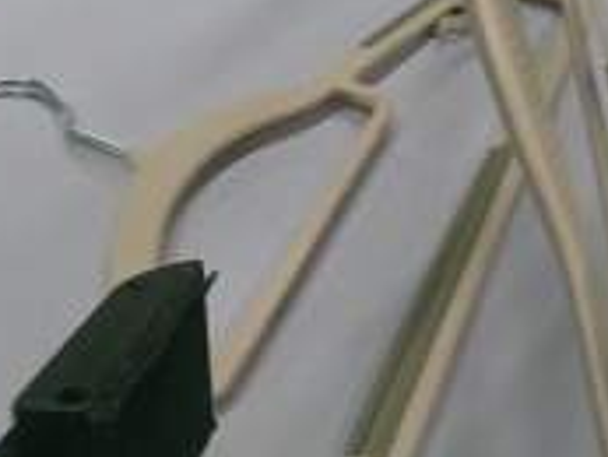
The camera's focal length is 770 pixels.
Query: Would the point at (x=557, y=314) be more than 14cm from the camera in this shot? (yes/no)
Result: Yes.
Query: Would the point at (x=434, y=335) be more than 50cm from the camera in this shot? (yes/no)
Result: No.
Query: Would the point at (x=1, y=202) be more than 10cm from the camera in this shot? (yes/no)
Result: Yes.
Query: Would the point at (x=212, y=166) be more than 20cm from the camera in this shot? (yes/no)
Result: Yes.
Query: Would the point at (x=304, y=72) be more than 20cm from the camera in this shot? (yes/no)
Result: Yes.
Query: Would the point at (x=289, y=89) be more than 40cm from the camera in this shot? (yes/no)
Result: No.
